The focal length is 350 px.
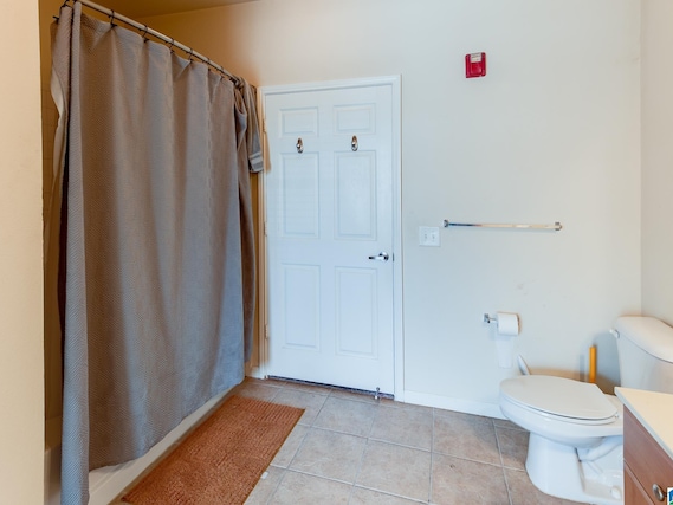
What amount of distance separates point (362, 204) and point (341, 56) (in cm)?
93

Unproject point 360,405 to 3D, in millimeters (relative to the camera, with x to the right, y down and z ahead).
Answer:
(150, 968, 2228)

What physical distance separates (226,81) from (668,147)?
7.27 ft

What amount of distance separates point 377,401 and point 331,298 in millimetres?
722

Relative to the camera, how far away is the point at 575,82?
184 cm

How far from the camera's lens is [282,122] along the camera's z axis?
7.68 feet

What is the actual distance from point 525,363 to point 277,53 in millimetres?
2452

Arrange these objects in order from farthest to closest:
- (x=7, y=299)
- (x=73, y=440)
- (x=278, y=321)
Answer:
(x=278, y=321) > (x=73, y=440) > (x=7, y=299)

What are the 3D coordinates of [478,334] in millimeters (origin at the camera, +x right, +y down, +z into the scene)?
(841, 484, 2085)

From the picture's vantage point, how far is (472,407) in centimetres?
213

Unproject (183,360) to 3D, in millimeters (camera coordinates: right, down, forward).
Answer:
(-773, 545, 1771)

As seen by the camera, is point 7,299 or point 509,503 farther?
point 509,503

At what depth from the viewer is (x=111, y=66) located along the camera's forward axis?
1372mm

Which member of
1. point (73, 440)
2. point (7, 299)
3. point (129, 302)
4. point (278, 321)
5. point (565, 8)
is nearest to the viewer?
point (7, 299)

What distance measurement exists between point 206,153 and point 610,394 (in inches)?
98.3

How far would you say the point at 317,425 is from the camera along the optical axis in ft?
6.63

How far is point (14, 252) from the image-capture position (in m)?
0.90

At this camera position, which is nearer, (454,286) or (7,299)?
(7,299)

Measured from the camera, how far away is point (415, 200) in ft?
6.97

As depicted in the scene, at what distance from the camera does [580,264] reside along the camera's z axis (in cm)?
190

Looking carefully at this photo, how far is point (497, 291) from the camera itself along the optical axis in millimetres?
2033

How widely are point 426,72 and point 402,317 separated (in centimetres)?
147

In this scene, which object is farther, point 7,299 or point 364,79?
point 364,79
